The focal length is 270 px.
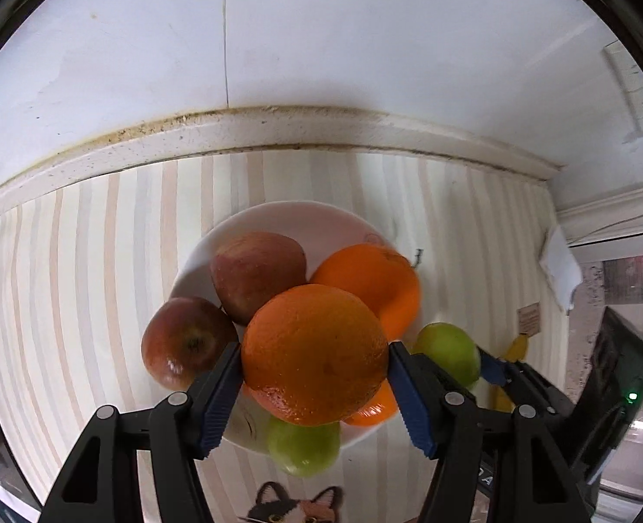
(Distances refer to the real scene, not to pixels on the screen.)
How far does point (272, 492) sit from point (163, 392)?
0.152 m

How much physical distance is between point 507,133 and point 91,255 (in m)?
0.479

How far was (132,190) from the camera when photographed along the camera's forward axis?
0.199 metres

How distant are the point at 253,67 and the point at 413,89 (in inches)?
5.22

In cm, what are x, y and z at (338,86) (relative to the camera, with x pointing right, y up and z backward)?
(1.5, 14.1, -18.0)

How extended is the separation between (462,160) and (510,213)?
0.111m

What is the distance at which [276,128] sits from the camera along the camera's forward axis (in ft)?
0.690

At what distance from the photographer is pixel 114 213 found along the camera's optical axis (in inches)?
7.57

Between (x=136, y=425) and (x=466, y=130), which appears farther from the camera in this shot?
(x=466, y=130)

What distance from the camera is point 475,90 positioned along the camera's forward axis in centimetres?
17.5

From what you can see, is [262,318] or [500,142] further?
[500,142]

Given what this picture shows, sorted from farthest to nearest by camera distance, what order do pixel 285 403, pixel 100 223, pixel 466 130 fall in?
pixel 466 130 > pixel 100 223 > pixel 285 403

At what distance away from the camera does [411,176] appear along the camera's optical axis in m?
0.272

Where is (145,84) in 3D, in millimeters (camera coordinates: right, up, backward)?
(-122, 127, -125)

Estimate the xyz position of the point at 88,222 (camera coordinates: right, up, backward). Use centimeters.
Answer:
(-22.6, 4.2, -18.3)

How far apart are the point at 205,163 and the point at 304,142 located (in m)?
0.097

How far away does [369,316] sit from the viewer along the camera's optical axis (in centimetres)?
10.9

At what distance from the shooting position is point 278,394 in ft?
0.303

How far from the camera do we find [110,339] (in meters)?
0.178

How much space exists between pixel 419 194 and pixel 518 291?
0.208 meters

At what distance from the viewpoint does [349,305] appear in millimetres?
107

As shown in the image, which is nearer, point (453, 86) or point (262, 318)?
point (262, 318)

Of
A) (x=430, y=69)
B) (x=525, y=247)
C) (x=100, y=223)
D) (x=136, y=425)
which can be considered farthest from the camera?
(x=525, y=247)
